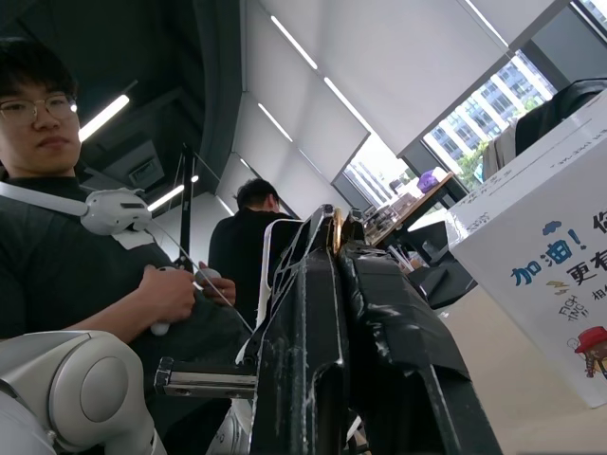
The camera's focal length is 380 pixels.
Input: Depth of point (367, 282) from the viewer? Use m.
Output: I'd estimate 0.068 m.
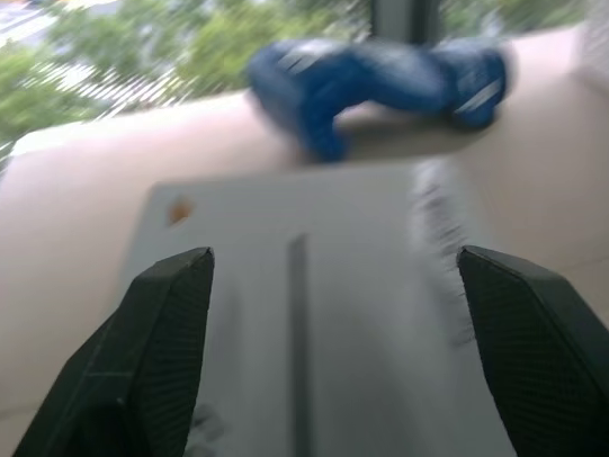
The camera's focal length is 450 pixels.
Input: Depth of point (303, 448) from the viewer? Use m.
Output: I'd estimate 0.097 m.
